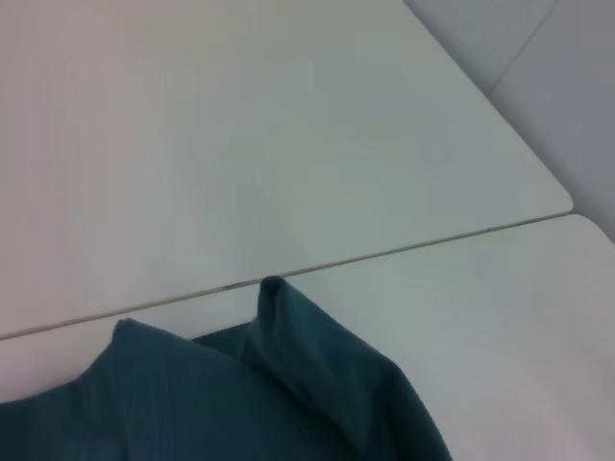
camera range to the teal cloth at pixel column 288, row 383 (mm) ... 373
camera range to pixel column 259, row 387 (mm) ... 365
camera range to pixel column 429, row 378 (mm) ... 430
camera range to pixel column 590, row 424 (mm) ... 462
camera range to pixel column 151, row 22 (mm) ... 576
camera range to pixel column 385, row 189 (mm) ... 552
